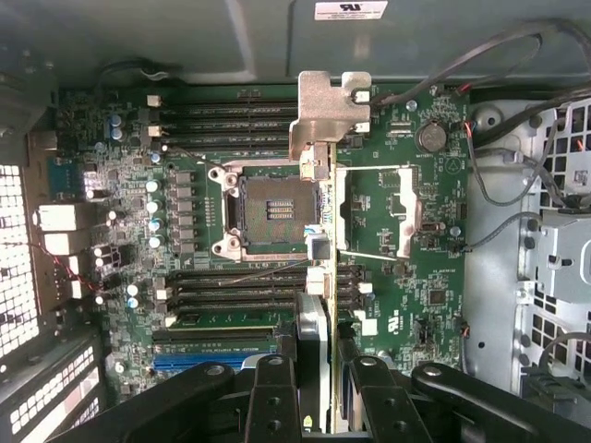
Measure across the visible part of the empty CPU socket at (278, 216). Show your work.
Actual size ≈ 4.8 cm
Endpoints: (277, 178), (279, 243)
Apparent size = sqrt((279 - 277)^2 + (243 - 178)^2) = 65 px
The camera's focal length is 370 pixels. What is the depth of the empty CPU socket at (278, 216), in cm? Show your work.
Distance = focal length * actual size / apparent size = 370 * 4.8 / 65 = 27.3 cm
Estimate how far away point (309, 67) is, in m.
0.234
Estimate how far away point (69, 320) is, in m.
0.264
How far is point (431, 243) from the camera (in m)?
0.279
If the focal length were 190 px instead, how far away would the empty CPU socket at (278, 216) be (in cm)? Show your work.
Distance = focal length * actual size / apparent size = 190 * 4.8 / 65 = 14.0 cm
